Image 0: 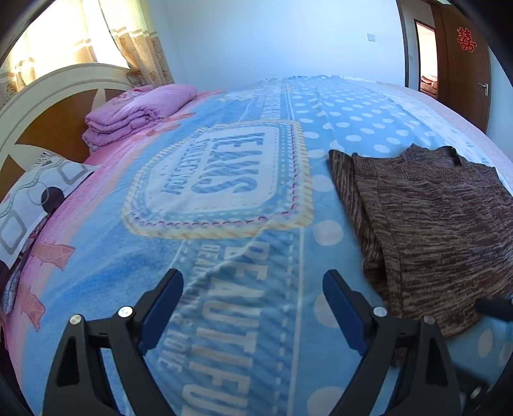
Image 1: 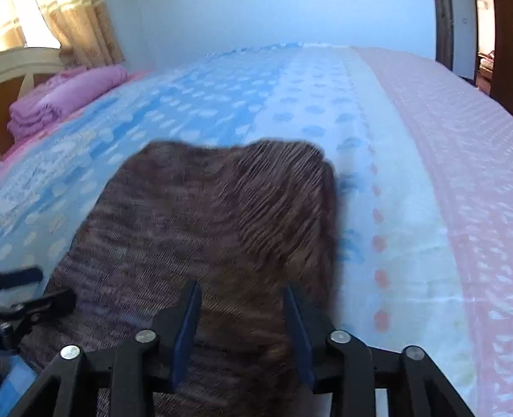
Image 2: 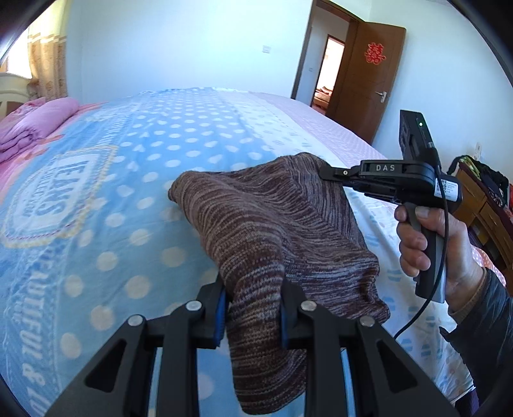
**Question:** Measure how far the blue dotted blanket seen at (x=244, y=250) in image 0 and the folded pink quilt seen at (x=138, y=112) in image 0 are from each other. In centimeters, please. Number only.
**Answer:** 79.2

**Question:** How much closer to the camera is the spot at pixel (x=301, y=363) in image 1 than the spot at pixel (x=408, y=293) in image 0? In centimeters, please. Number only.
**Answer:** 3.7

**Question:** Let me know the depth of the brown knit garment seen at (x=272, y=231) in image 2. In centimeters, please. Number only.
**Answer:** 11.8

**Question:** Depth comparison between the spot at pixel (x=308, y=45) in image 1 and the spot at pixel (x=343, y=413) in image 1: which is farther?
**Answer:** spot at pixel (x=308, y=45) in image 1

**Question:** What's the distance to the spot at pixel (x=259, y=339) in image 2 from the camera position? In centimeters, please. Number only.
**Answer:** 7.9

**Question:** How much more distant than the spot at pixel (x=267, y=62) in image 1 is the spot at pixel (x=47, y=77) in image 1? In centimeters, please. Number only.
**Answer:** 25.8

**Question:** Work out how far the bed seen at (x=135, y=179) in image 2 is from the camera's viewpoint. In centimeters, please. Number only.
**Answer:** 30.9

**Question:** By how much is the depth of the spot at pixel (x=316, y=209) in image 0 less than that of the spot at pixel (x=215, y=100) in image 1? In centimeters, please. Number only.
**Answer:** 27.9

